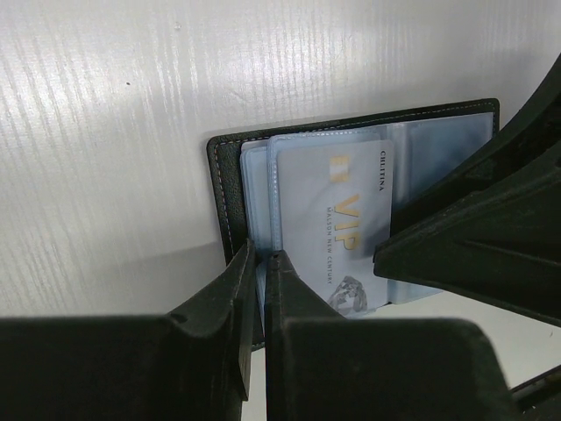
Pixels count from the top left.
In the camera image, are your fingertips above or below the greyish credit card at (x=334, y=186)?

below

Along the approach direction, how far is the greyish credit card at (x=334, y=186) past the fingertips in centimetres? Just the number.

2.4

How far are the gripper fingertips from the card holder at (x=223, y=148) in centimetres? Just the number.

5.0

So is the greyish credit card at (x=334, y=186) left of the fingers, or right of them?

right

